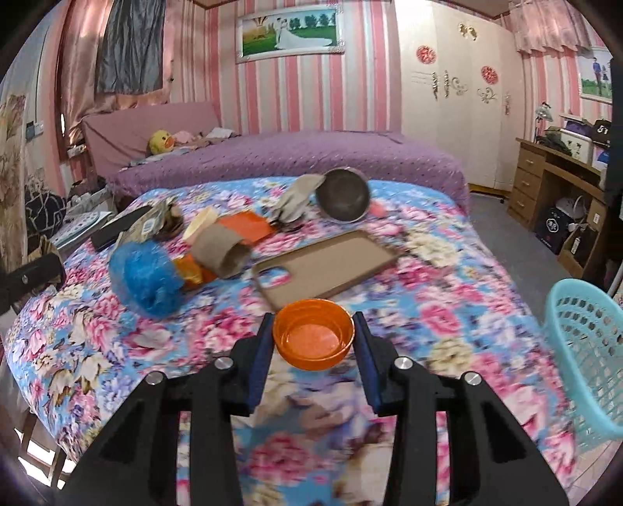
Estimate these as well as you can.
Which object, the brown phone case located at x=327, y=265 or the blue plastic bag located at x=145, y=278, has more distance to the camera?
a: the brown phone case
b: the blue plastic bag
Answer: a
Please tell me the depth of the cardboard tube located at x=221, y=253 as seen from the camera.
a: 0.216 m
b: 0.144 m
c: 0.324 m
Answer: a
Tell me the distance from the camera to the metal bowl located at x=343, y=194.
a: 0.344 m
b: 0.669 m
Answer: a
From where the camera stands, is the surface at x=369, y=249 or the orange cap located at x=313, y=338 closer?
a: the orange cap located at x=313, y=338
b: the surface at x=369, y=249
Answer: a
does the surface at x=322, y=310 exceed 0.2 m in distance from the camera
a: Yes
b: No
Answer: b
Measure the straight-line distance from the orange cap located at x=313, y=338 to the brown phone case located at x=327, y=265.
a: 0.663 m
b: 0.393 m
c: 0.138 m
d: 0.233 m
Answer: c
